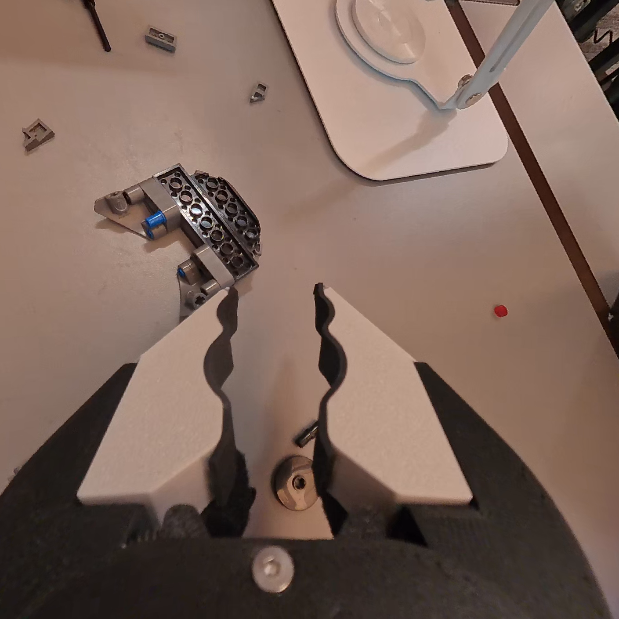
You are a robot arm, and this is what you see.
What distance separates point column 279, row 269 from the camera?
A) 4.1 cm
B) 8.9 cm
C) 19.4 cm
C
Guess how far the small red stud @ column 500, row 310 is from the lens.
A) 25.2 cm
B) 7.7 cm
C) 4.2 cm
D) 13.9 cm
A
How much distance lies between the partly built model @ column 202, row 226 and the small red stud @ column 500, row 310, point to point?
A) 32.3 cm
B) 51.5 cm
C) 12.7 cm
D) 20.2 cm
D
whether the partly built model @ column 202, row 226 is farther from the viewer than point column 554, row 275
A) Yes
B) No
B
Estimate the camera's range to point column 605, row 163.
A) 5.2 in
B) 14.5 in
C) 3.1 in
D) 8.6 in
B
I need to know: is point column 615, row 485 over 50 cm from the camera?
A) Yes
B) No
B
